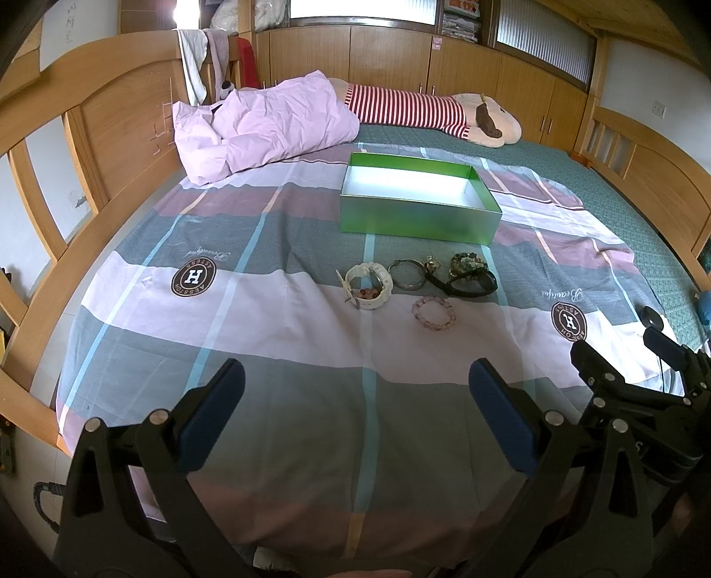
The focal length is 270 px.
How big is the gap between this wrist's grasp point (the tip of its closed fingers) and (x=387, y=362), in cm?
17.8

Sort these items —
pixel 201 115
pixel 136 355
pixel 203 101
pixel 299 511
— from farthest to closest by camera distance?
pixel 203 101 → pixel 201 115 → pixel 136 355 → pixel 299 511

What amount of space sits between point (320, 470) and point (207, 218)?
1.574ft

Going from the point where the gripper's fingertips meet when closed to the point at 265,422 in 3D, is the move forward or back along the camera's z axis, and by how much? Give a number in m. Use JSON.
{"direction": "forward", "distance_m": 0.109}

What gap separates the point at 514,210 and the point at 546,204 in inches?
6.54

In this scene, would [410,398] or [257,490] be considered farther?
[410,398]

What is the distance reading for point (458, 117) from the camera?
930mm

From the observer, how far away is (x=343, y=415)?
252 mm

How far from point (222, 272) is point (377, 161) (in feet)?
1.275

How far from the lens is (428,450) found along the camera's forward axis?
0.225 meters

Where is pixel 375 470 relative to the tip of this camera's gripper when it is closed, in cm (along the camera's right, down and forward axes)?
(1.8, 14.2, 8.1)

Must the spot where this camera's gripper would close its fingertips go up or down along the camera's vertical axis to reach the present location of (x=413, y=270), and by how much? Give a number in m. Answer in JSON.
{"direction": "up", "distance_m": 0.053}

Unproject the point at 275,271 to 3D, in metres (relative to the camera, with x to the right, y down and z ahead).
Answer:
(-0.116, -0.015, 0.385)

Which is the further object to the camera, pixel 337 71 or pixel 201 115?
pixel 337 71

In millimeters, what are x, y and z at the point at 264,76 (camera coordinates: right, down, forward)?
(-440, -991, 990)

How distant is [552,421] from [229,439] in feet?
0.897

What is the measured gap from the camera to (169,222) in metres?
0.467

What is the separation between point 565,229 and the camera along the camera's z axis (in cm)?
52.4

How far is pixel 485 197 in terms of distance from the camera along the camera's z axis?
466 millimetres

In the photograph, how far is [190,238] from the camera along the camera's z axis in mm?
434

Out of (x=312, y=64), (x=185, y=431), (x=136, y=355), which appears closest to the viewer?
(x=185, y=431)

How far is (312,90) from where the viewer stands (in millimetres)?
692

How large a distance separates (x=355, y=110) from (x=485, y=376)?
3.657 ft

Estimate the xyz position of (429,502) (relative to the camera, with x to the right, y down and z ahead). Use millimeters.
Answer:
(69, 206, 187)

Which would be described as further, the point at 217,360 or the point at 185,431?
the point at 217,360

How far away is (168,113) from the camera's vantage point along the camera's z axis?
0.498m

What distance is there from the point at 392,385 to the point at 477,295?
0.187m
